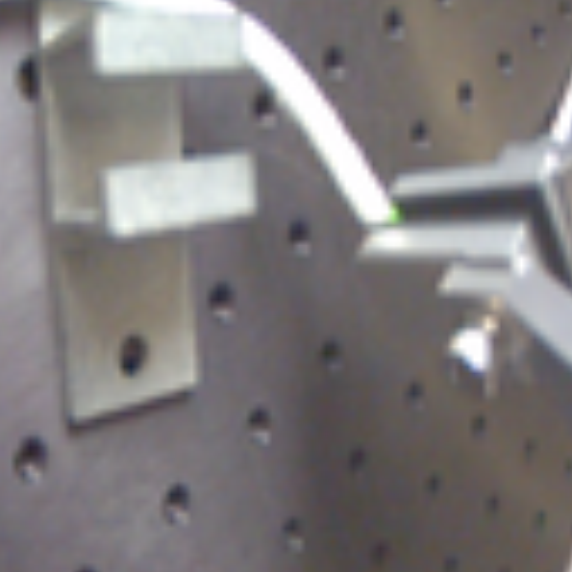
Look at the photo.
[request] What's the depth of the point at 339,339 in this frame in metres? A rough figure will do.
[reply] 0.18
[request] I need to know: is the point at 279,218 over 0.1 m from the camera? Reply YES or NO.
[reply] YES.
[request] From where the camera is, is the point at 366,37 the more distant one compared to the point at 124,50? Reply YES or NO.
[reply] YES.
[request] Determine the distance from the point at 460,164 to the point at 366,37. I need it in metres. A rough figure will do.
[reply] 0.05
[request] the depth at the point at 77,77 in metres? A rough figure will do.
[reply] 0.12
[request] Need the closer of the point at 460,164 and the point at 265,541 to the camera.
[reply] point at 265,541
